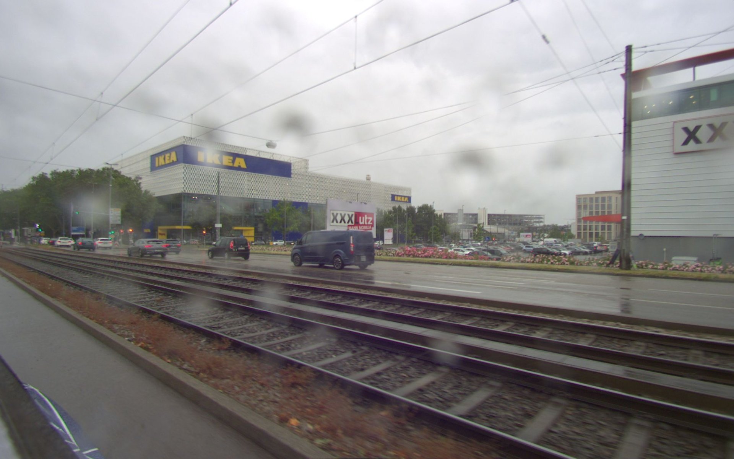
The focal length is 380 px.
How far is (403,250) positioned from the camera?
35293mm

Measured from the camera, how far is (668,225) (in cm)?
5507

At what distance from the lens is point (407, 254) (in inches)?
1361

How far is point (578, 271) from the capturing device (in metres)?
20.1

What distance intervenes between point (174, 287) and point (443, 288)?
8543 mm

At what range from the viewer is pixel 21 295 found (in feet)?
30.6

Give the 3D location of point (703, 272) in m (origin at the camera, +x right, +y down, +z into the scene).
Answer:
(15.88, 2.02, 17.71)

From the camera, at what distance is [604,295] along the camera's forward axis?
34.9 feet

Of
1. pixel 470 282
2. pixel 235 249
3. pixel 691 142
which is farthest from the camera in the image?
pixel 691 142

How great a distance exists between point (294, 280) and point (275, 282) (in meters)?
1.40

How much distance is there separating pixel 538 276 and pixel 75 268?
22.2 meters

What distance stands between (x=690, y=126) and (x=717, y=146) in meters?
4.02

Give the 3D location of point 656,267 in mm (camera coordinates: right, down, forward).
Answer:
(17181, 2251, 22167)

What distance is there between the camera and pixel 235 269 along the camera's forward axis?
17.2m

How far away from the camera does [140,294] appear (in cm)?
1095

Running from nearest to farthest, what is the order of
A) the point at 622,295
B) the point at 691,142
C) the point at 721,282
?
the point at 622,295 → the point at 721,282 → the point at 691,142

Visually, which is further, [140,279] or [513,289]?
[140,279]

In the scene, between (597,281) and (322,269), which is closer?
(597,281)

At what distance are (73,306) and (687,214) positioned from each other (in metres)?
69.2

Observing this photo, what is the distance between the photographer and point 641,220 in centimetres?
5727

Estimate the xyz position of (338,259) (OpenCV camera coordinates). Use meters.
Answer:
(-1.15, 1.48, 18.80)

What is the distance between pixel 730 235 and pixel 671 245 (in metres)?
6.32

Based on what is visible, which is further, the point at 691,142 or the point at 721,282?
the point at 691,142
